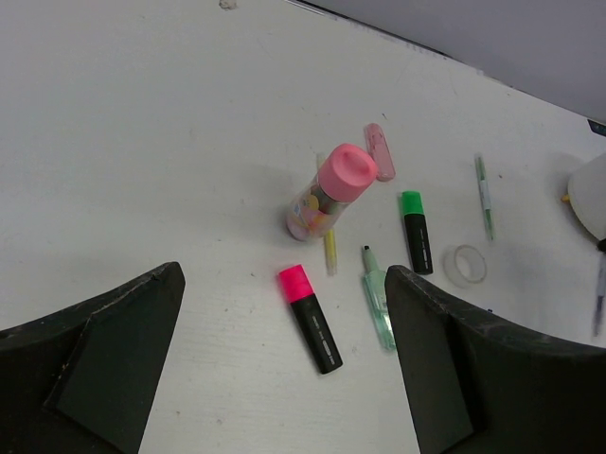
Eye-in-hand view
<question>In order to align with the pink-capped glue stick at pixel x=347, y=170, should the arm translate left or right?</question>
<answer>From what I can see, right.</answer>
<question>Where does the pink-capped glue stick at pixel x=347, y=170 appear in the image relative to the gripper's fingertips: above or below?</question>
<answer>In the image, the pink-capped glue stick at pixel x=347, y=170 is above the gripper's fingertips.</answer>
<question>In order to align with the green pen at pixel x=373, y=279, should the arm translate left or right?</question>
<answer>From what I can see, right.</answer>
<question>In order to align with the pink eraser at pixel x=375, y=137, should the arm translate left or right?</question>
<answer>From what I can see, right.</answer>
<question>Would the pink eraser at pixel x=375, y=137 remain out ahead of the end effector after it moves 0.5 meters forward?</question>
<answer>no</answer>
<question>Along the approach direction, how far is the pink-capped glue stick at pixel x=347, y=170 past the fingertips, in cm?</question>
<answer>14.4 centimeters from the fingertips.</answer>
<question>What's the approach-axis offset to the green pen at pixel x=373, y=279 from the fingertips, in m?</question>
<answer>It's 0.131 meters.</answer>
